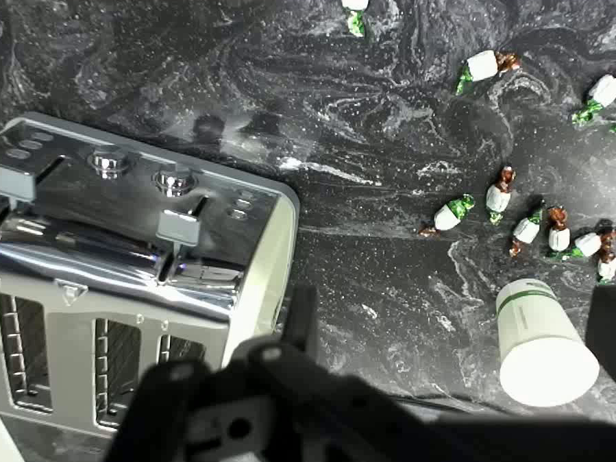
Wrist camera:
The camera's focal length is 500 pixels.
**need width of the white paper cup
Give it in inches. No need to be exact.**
3

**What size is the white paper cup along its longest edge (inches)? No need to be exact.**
5

